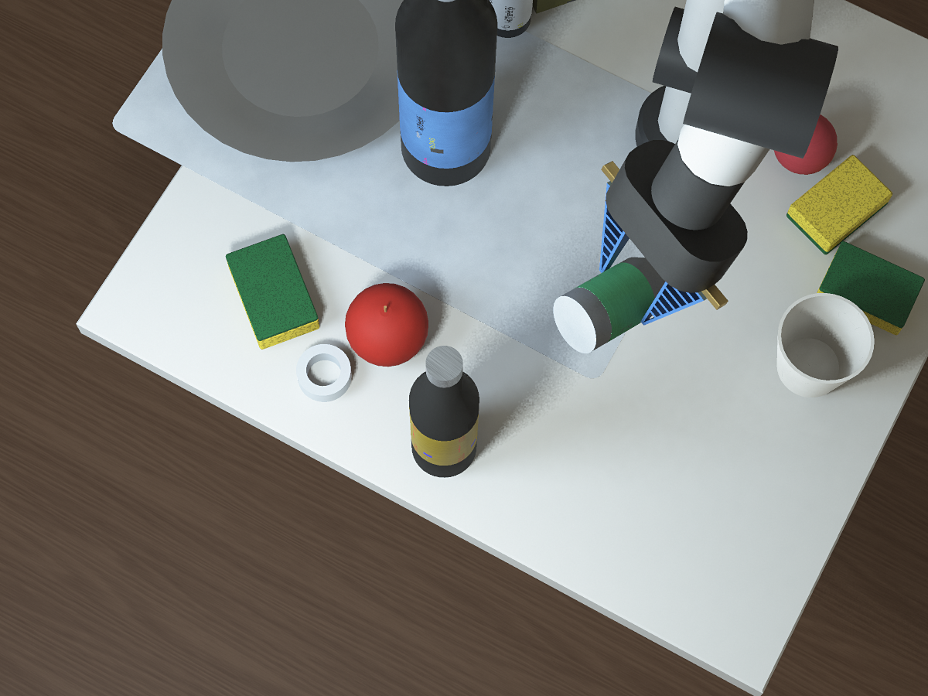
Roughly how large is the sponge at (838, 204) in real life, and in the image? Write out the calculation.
Physical size: about 9.0 cm
Opposite edges: (804, 233), (874, 175)
Size in pixels = sqrt((874 - 804)^2 + (233 - 175)^2) = 91 px
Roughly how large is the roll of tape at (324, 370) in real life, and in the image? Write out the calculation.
Physical size: about 5.4 cm
Opposite edges: (324, 344), (324, 401)
Size in pixels = 401 - 344 = 57 px
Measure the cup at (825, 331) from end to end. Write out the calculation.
Physical size: about 9.2 cm
Opposite edges: (824, 394), (827, 293)
Size in pixels = sqrt((827 - 824)^2 + (394 - 293)^2) = 101 px
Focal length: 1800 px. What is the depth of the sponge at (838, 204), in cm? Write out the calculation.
Depth = focal length * physical size / size in pixels = 1800 * 9.0 / 91 = 178.0 cm
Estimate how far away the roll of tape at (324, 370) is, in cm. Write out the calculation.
Depth = focal length * physical size / size in pixels = 1800 * 5.4 / 57 = 170.5 cm
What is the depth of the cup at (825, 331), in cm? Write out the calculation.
Depth = focal length * physical size / size in pixels = 1800 * 9.2 / 101 = 164.0 cm
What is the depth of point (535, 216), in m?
1.736
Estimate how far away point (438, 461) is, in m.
1.598
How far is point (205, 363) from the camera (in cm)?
168.2
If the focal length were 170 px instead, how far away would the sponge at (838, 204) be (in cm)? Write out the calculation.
Depth = focal length * physical size / size in pixels = 170 * 9.0 / 91 = 16.8 cm
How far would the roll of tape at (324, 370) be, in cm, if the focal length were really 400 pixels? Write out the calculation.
Depth = focal length * physical size / size in pixels = 400 * 5.4 / 57 = 37.9 cm
